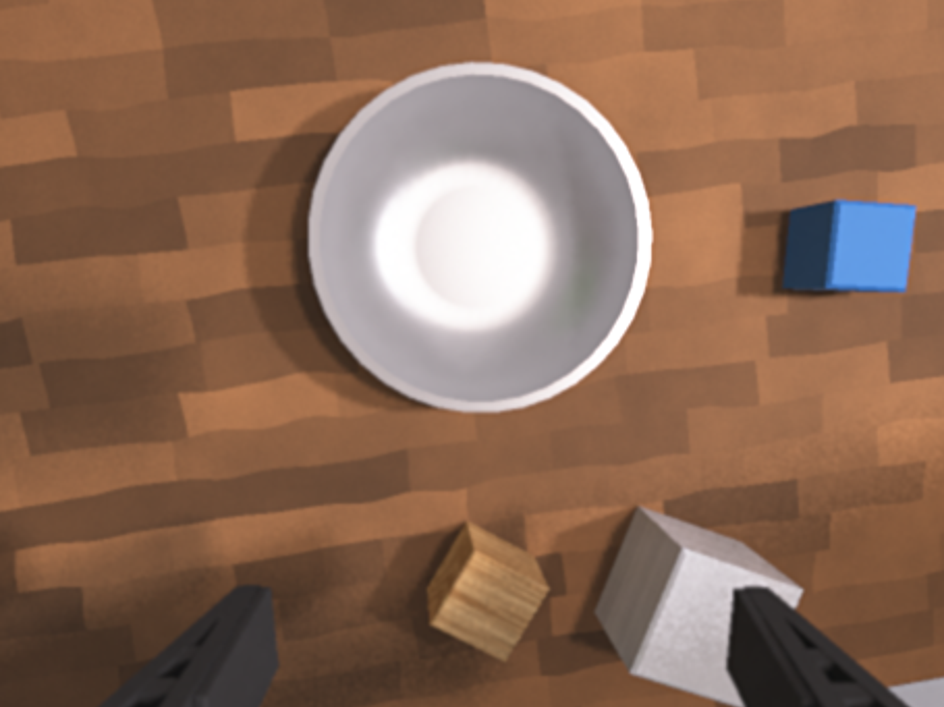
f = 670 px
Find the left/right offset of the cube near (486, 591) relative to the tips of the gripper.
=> Probably 0.4 cm left.
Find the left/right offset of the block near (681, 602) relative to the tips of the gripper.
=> Probably 5.4 cm right.
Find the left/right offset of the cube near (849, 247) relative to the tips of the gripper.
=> Probably 10.6 cm right.
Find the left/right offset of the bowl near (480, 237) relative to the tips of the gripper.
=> Probably 0.6 cm left.
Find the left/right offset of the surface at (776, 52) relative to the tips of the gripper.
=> Probably 9.0 cm right.
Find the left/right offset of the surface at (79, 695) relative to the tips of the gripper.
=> Probably 13.9 cm left.
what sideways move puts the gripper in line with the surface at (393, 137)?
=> 3.2 cm left to line up with the surface at (393, 137).
